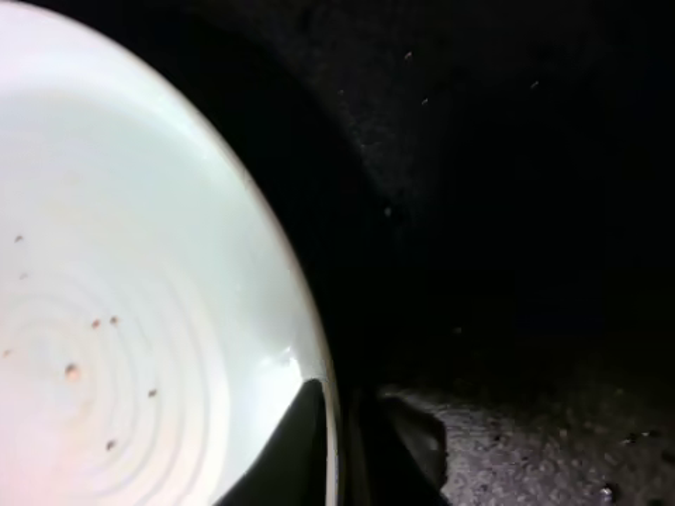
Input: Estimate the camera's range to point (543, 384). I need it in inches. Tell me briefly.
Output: Looks like 3.5 in.
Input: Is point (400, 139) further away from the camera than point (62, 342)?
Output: no
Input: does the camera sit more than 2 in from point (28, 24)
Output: yes
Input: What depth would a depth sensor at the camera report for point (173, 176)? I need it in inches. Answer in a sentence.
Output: I'd estimate 4.0 in.
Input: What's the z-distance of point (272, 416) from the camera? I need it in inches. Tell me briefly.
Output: Looks like 4.0 in.
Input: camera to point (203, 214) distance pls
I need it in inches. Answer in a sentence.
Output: Its depth is about 4.0 in.
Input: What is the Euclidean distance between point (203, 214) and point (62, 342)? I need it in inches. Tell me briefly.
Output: Around 2.2 in, point to point.
